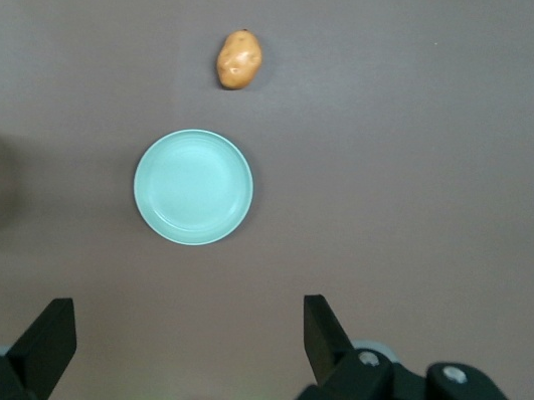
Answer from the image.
Input: Determine which object is narrower in real life: the pale green plate located at (193, 185) or the potato.
Output: potato
Input: Hey, how would you shift the potato located at (238, 60) so it ends up where the pale green plate located at (193, 185) is? Use the camera's left/right, up/down and forward/back. (Unit: centimetres)
Output: left by 7.4; down by 19.7; forward by 6.8
